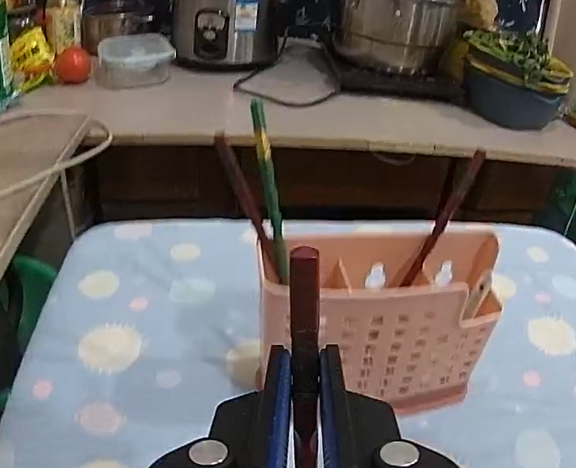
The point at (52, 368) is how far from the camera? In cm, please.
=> Around 40 centimetres
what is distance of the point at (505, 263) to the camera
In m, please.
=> Around 0.57 metres
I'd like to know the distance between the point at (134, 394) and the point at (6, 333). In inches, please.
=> Around 16 inches
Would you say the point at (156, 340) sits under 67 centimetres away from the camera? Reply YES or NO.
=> YES
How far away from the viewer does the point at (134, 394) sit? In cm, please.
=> Around 39 centimetres
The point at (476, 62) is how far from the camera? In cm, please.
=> Around 88 centimetres
